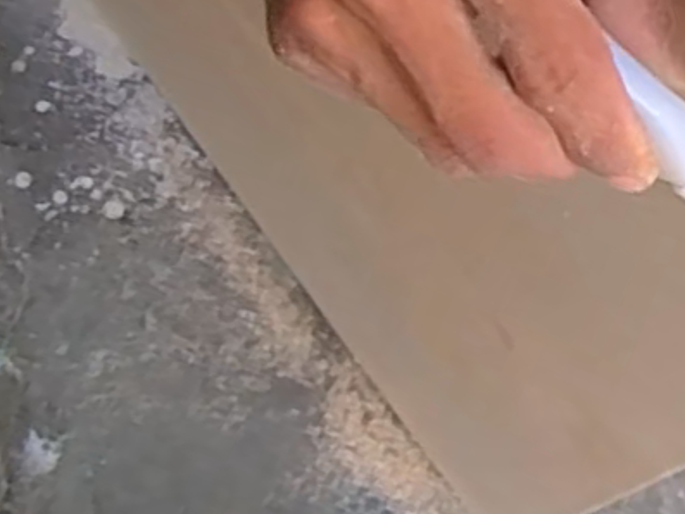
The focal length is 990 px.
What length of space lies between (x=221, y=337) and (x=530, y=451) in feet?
1.36

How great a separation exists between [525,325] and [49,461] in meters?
0.53

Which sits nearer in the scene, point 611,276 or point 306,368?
point 611,276

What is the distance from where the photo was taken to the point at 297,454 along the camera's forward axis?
2.769 feet

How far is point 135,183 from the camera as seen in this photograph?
936 mm

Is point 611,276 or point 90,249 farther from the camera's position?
point 90,249

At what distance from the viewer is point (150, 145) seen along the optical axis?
954 mm

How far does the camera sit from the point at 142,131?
0.96 metres

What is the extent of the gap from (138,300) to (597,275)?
23.97 inches

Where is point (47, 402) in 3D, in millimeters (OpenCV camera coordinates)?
(-251, 123, 845)

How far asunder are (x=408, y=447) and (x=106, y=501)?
254 mm

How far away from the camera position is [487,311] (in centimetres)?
46.4

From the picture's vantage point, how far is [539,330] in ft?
1.38

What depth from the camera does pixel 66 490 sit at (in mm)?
821

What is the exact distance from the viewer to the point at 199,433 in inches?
33.40

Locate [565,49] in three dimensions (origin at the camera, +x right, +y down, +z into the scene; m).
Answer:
(0.046, -0.043, 0.203)

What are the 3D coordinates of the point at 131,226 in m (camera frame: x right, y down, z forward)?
(-0.197, -0.029, 0.919)

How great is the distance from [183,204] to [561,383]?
0.56 m

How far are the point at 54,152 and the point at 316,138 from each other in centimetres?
46.2

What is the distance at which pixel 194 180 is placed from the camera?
37.08 inches
